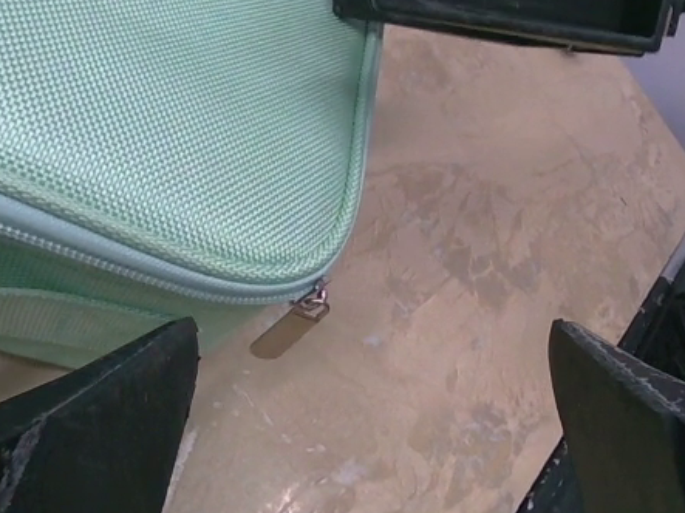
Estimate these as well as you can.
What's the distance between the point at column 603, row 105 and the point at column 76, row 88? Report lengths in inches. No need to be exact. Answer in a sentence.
The distance separating the point at column 603, row 105 and the point at column 76, row 88 is roughly 20 inches.
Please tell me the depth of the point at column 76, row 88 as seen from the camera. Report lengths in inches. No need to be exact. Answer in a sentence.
In camera coordinates, the point at column 76, row 88 has a depth of 6 inches.
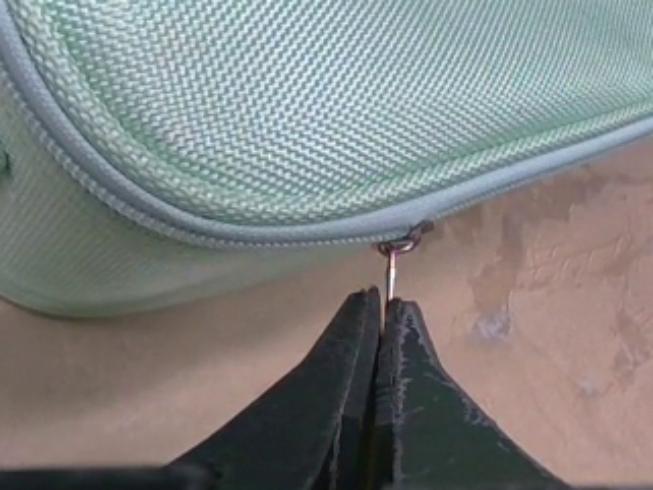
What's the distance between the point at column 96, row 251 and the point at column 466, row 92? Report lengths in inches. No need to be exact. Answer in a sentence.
The distance separating the point at column 96, row 251 and the point at column 466, row 92 is roughly 3 inches.
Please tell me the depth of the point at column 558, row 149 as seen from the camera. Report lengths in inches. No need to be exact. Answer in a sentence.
In camera coordinates, the point at column 558, row 149 has a depth of 7 inches.
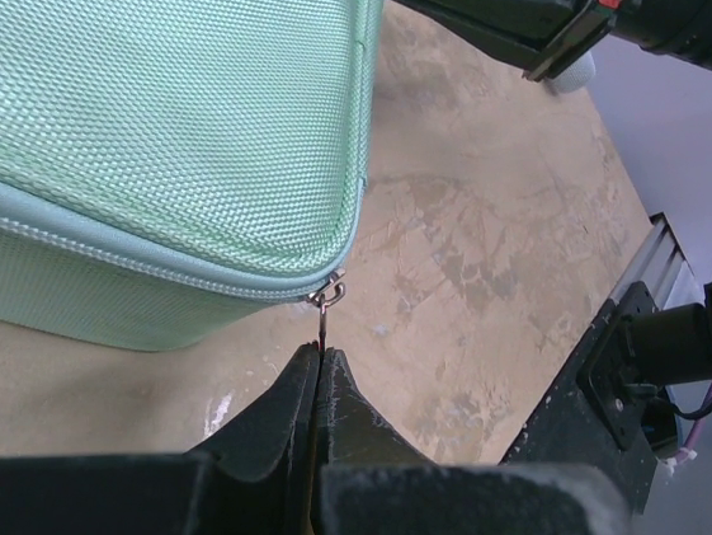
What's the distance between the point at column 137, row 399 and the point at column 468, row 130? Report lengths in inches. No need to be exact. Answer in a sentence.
The distance separating the point at column 137, row 399 and the point at column 468, row 130 is roughly 12 inches.
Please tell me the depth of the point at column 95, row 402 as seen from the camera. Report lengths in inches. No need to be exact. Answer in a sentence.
In camera coordinates, the point at column 95, row 402 has a depth of 6 inches.
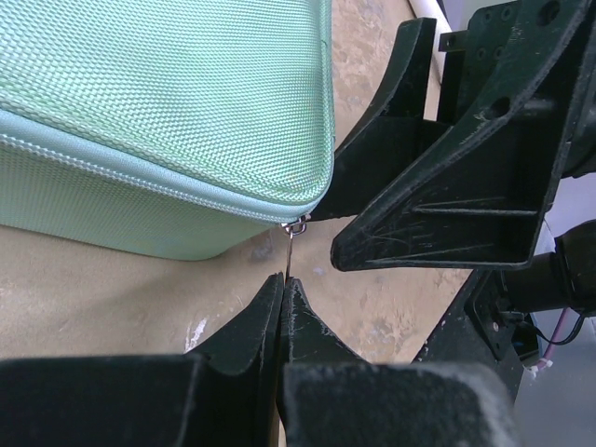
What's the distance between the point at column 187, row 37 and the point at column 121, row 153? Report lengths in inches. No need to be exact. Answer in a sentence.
The distance separating the point at column 187, row 37 and the point at column 121, row 153 is roughly 2 inches.
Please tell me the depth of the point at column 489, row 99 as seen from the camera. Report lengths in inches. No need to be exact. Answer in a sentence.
In camera coordinates, the point at column 489, row 99 has a depth of 5 inches.
